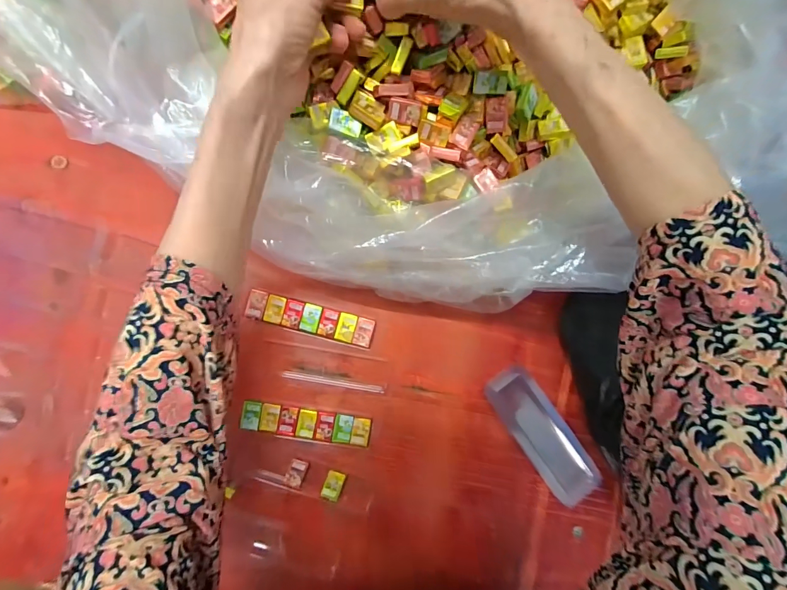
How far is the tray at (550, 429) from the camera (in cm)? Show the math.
Edges: (499, 373), (587, 496)
Physical span ≈ 14.5 cm
Apparent span = sqrt((587 - 499)^2 + (496 - 373)^2) = 151 px
Focal length ≈ 380 px
Depth = focal length * physical span / apparent span = 380 * 14.5 / 151 = 36.5 cm
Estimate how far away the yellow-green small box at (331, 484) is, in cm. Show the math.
Edges: (338, 471), (327, 500)
Physical span ≈ 2.9 cm
Apparent span = sqrt((338 - 327)^2 + (500 - 471)^2) = 31 px
Depth = focal length * physical span / apparent span = 380 * 2.9 / 31 = 35.5 cm
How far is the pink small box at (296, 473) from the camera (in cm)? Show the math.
Edges: (301, 460), (290, 487)
Physical span ≈ 2.8 cm
Apparent span = sqrt((301 - 290)^2 + (487 - 460)^2) = 29 px
Depth = focal length * physical span / apparent span = 380 * 2.8 / 29 = 36.7 cm
